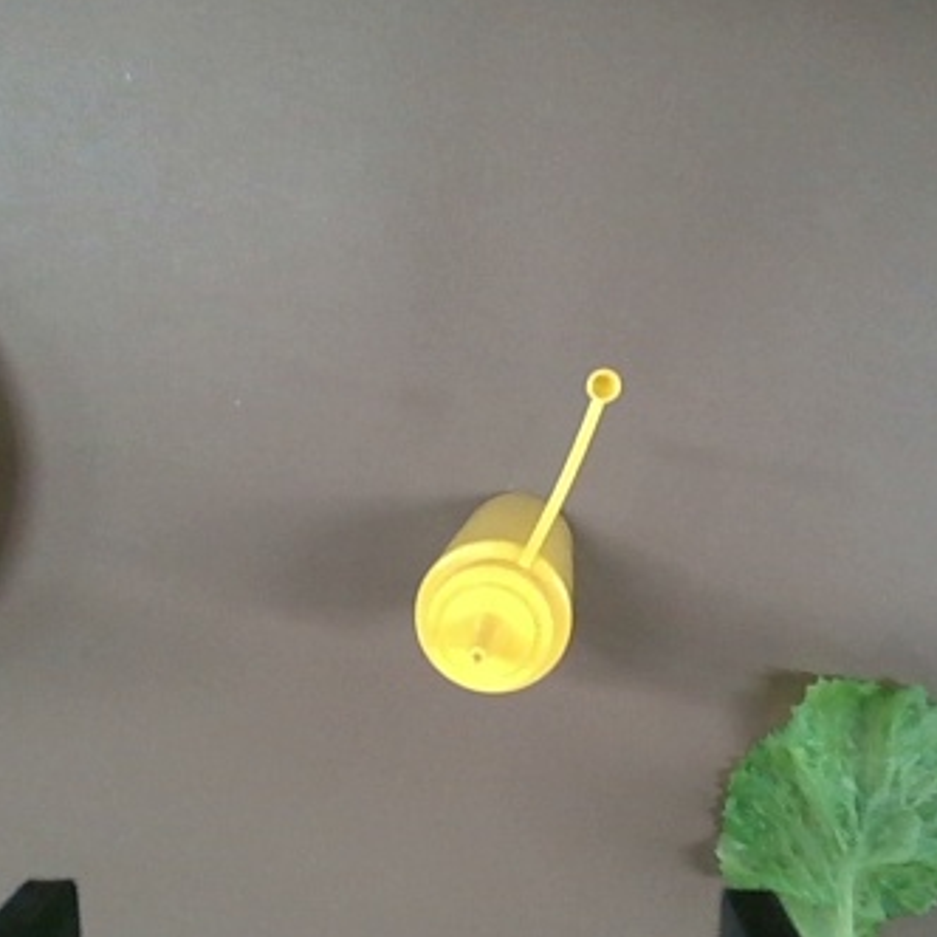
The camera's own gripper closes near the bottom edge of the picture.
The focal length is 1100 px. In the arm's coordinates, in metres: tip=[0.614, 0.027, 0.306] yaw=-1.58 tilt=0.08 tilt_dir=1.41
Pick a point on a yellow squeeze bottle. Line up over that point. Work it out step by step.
Yellow squeeze bottle: at (495, 602)
Where the gripper would land: (480, 666)
Offset right in the image: about 0.005 m
Offset up in the image: about 0.019 m
Image right, in the arm's axes = (cos(yaw), sin(yaw)) = (cos(-1.58), sin(-1.58)) = (-0.009, -1.000)
Image up, in the arm's axes = (-sin(yaw), cos(yaw)) = (1.000, -0.009)
Move = offset right * image right + offset up * image up = 0.005 * (-0.009, -1.000) + 0.019 * (1.000, -0.009) = (0.019, -0.005) m
New position = tip + move = (0.614, 0.027) + (0.019, -0.005) = (0.633, 0.022) m
Length of the move = sqrt(0.019^2 + (-0.005)^2) = 0.01965 m
Lined up already (within 0.02 m)? 0.01965 < 0.02, so yes
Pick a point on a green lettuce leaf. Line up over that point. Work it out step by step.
Green lettuce leaf: at (873, 805)
Where the gripper would land: (480, 666)
Offset right in the image: about 0.153 m
Offset up in the image: about -0.093 m
Image right, in the arm's axes = (cos(yaw), sin(yaw)) = (cos(-1.58), sin(-1.58)) = (-0.009, -1.000)
Image up, in the arm's axes = (-sin(yaw), cos(yaw)) = (1.000, -0.009)
Move = offset right * image right + offset up * image up = 0.153 * (-0.009, -1.000) + (-0.093) * (1.000, -0.009) = (-0.094, -0.152) m
New position = tip + move = (0.614, 0.027) + (-0.094, -0.152) = (0.520, -0.125) m
Length of the move = sqrt((-0.094)^2 + (-0.152)^2) = 0.179 m
Lined up already (within 0.02 m)? 0.179 >= 0.02, so no
